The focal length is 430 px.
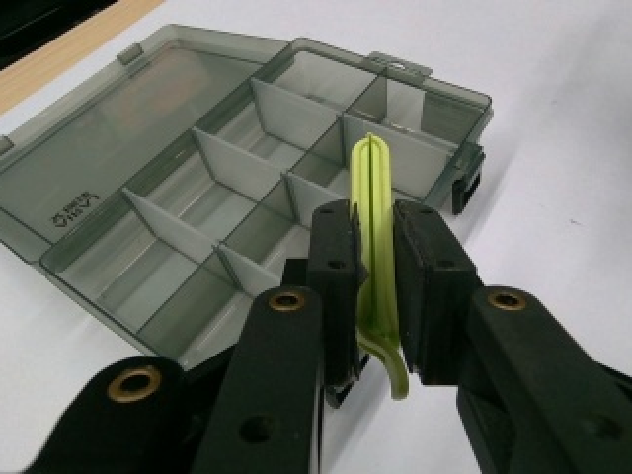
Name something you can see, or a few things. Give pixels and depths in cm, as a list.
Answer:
- box (251, 186): 24.1 cm
- clip (376, 218): 9.7 cm

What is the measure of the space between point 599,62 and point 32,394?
15.66 inches

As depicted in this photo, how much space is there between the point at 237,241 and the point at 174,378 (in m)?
0.137

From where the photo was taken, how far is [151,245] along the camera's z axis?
241 mm

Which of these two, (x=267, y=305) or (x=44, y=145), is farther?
(x=44, y=145)

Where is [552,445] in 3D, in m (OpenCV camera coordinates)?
(0.027, 0.024, 0.047)

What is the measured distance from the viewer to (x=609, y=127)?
257 millimetres

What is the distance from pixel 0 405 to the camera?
20.2cm

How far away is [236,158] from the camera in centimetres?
22.6

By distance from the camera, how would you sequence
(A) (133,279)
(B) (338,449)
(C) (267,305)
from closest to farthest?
(C) (267,305)
(B) (338,449)
(A) (133,279)

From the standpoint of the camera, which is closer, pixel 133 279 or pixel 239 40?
pixel 133 279

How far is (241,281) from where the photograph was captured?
0.680 feet

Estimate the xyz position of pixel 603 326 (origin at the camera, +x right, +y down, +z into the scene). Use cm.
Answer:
(13.2, 4.1, 18.8)

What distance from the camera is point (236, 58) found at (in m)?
0.318

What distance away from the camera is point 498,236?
221 millimetres

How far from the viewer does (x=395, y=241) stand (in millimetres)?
95

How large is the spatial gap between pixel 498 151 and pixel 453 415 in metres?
0.160

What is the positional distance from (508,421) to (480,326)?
1.5cm
